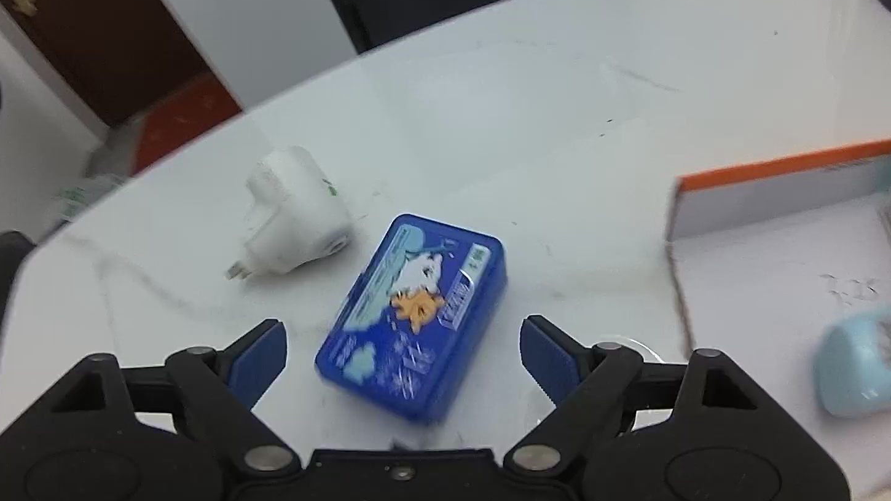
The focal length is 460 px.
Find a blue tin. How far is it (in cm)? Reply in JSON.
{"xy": [400, 343], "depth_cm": 18.8}
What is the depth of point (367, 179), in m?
0.292
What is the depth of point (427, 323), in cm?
19.0
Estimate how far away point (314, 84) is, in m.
0.373
